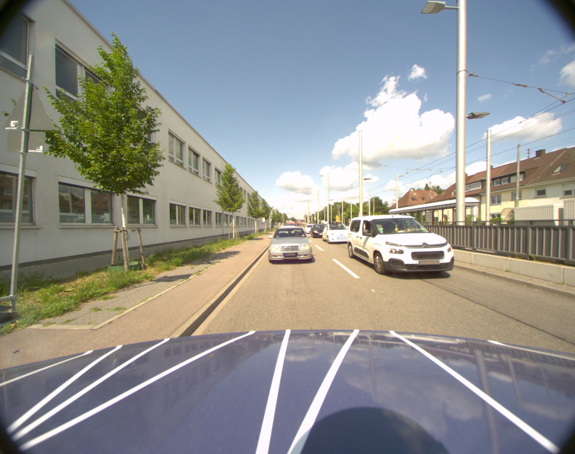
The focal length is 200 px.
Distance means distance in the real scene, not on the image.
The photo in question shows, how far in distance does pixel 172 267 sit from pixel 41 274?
12.6ft

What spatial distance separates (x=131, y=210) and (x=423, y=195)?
65.3 metres

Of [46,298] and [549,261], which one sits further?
[549,261]

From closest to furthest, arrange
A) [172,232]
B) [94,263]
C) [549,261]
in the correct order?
[549,261] < [94,263] < [172,232]

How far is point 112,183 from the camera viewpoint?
6.10 meters

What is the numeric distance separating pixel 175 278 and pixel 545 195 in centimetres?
4029

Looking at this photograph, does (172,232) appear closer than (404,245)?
No

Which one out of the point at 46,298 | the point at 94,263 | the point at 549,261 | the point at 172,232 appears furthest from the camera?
the point at 172,232

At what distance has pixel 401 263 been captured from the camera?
5064 millimetres

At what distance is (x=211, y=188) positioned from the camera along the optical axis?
861 inches

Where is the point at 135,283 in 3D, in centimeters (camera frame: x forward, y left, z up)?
(485, 368, -131)

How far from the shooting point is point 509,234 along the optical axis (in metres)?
5.17

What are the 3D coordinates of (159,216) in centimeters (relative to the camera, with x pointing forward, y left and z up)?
(1303, 835, 81)

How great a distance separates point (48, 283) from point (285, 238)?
7614mm

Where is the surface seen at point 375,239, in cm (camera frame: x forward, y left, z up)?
(609, -261, -30)

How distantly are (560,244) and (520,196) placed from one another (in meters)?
35.7

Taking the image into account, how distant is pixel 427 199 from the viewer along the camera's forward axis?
182 ft

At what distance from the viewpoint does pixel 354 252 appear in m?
7.86

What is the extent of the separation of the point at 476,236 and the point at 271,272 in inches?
256

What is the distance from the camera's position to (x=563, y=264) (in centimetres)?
418

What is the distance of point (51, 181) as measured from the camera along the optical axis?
23.5 ft

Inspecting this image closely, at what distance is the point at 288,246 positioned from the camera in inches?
314

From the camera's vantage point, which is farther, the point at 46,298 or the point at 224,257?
the point at 224,257
